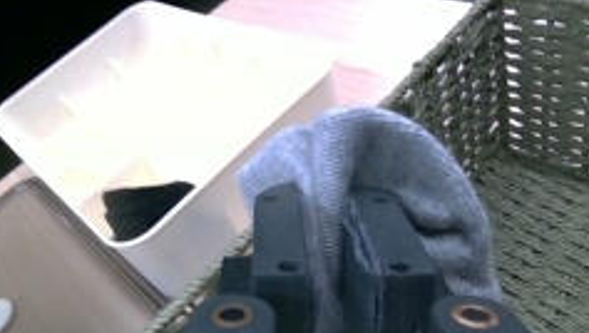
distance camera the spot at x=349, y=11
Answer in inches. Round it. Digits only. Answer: 22
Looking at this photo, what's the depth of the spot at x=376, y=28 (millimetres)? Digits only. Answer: 517
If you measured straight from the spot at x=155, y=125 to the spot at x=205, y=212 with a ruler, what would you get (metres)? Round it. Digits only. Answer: 0.22
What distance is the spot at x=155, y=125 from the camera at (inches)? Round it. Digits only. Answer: 21
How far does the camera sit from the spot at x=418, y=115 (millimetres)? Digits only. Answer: 276
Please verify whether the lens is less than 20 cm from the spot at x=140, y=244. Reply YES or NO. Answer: NO
